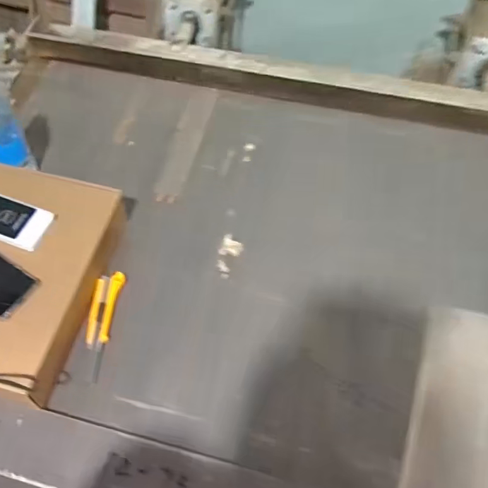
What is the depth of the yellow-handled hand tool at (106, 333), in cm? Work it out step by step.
Opposite edges: (123, 273), (92, 381)
True size parallel to the image plane ~ 17.4 cm
Size in the image = sqrt((123 - 92)**2 + (381 - 273)**2) = 112 px
Focal length ~ 470 px
Depth = focal length * true size / size in the image = 470 * 17.4 / 112 = 73.0 cm
